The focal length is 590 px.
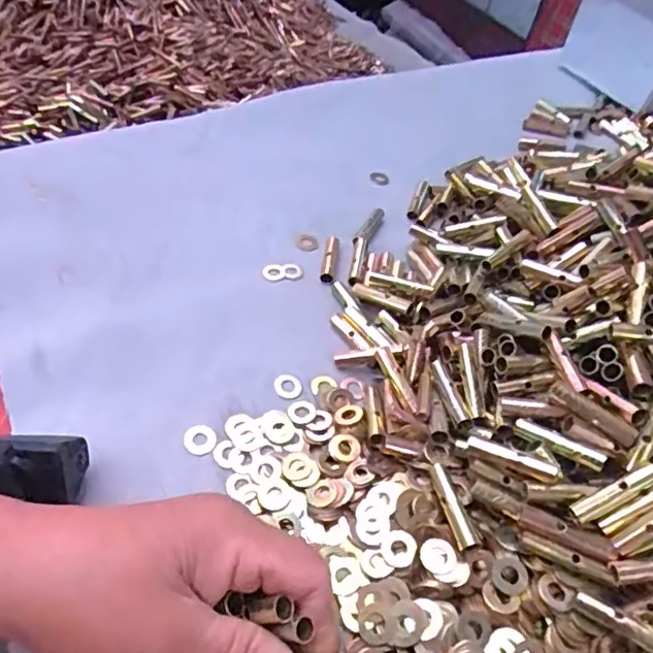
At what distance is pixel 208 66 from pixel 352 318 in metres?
0.597

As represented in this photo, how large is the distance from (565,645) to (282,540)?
0.450ft

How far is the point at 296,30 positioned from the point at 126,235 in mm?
826

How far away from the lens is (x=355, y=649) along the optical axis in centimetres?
25.9

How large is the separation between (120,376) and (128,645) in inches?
6.71

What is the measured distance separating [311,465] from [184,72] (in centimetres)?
65.6

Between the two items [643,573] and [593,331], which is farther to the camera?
[593,331]

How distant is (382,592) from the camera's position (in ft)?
0.894

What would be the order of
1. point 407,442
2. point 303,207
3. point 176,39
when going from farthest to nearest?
1. point 176,39
2. point 303,207
3. point 407,442

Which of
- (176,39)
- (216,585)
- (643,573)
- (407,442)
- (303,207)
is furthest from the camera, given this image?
(176,39)

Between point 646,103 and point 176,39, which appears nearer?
point 646,103

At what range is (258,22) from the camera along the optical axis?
1.095 meters

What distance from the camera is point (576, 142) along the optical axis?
0.594 metres

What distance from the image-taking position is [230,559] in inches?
8.42

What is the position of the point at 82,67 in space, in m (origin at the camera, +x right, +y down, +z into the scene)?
(-0.362, -0.383, 0.867)

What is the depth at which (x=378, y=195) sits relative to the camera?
48.9cm

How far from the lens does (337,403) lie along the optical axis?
346mm

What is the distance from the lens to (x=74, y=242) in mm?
384

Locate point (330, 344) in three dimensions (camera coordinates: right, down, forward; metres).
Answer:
(0.003, 0.011, 0.374)

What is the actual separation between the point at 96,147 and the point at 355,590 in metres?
0.367

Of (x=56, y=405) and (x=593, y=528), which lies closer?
(x=593, y=528)

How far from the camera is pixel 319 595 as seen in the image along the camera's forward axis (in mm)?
226

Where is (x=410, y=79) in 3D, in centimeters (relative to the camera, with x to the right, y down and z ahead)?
(8.5, -25.1, 59.7)
